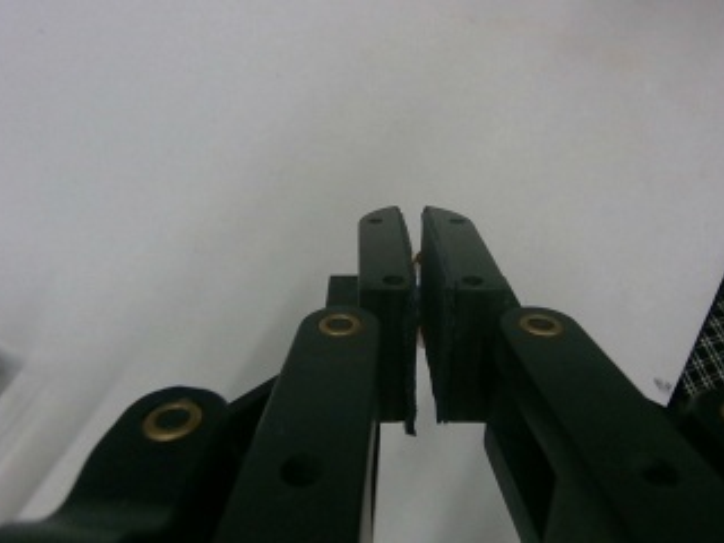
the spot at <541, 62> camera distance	0.179 meters
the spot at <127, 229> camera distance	0.162 meters
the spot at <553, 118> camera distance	0.171 meters
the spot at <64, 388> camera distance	0.146 meters
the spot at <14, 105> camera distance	0.178 meters
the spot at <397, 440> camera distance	0.139 meters
